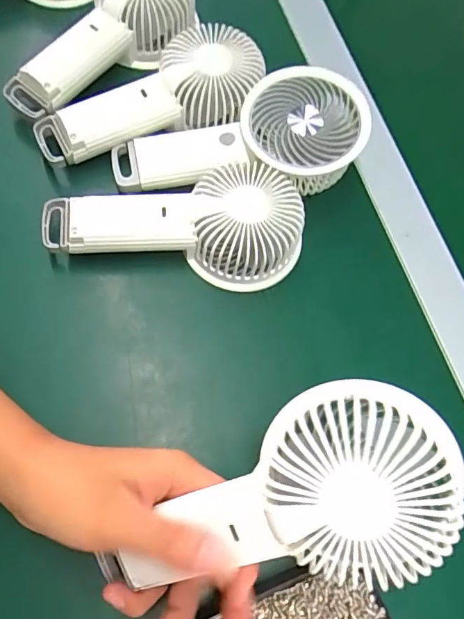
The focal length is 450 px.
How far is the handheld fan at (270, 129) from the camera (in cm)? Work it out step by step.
Endpoints: (114, 149), (360, 154)
Physical size ~ 18.2 cm
Apparent size = sqrt((360 - 114)**2 + (154 - 149)**2) = 246 px
Distance = focal length * physical size / apparent size = 450 * 18.2 / 246 = 33.3 cm
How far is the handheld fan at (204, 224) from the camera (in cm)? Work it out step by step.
Endpoints: (48, 251), (302, 200)
Physical size ~ 18.5 cm
Apparent size = sqrt((302 - 48)**2 + (251 - 200)**2) = 259 px
Distance = focal length * physical size / apparent size = 450 * 18.5 / 259 = 32.1 cm
